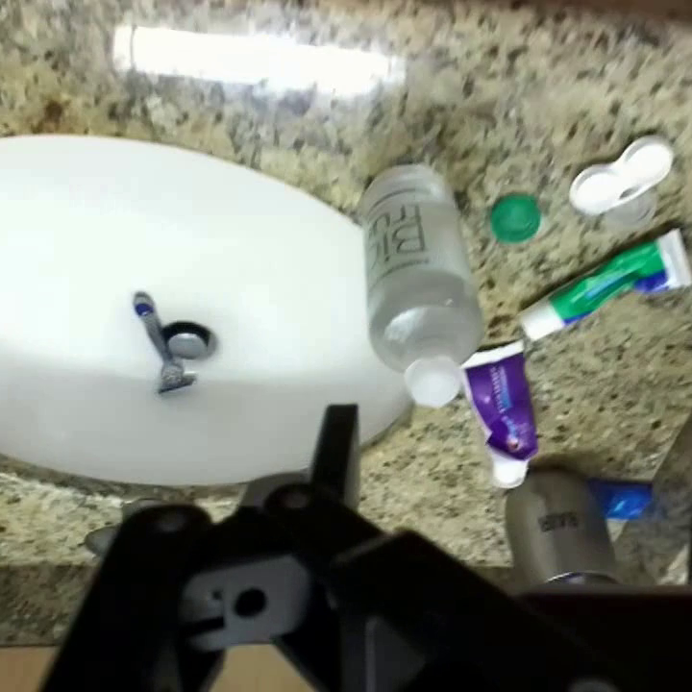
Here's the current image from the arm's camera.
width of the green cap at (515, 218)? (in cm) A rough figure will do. Around 3 cm.
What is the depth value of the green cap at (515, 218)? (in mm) Around 440 mm.
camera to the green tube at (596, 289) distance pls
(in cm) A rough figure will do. Around 47 cm.
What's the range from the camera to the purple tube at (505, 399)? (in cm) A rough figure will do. Around 52 cm.
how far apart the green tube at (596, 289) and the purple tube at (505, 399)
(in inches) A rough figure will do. Around 4 in.
